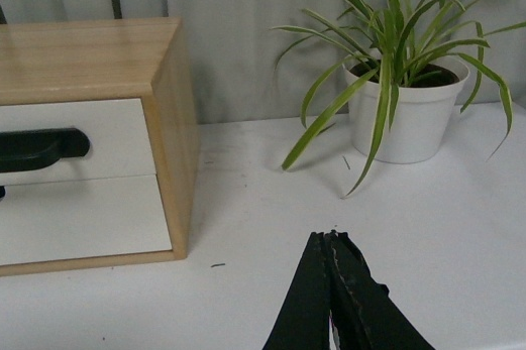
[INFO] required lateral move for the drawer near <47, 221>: left
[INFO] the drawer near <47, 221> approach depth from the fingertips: 233 mm
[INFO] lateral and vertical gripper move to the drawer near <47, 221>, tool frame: left: 235 mm, then down: 192 mm
